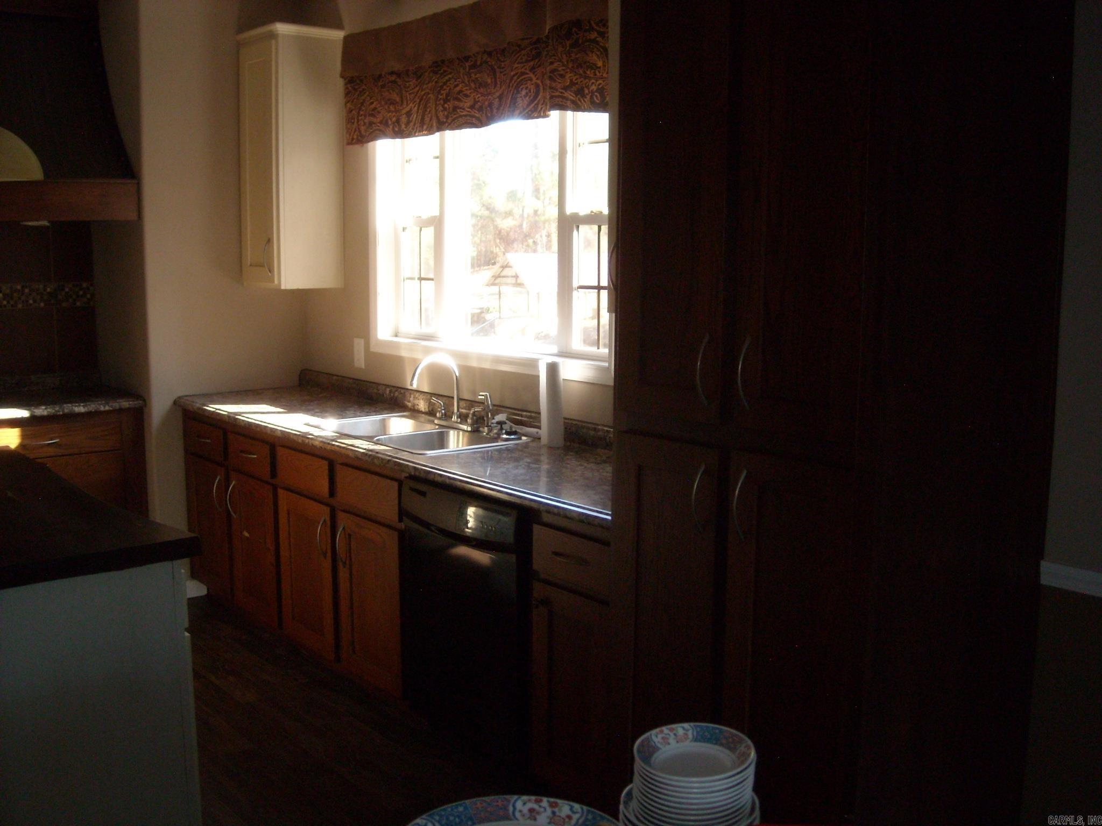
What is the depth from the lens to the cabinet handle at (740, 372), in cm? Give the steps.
Edges: (748, 336), (746, 409)
Real span across the view: about 14.8 cm
Span in pixels = sqrt((748 - 746)^2 + (409 - 336)^2) = 73 px
Focal length: about 1110 px
Depth = focal length * real span / span in pixels = 1110 * 14.8 / 73 = 225.0 cm
